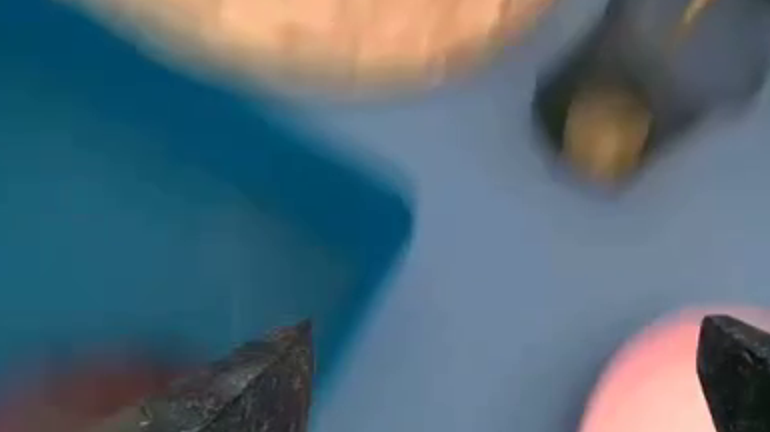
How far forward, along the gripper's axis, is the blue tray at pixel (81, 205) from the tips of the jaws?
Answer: Roughly 16.9 cm ahead of the tips.
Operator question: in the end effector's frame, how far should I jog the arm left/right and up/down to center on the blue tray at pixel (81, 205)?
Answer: To line the gripper up with the blue tray at pixel (81, 205) in its own frame, it should move 17.6 cm to the left and 3.0 cm down.
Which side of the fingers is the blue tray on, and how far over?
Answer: 17.6 cm to the left to line up with the blue tray.
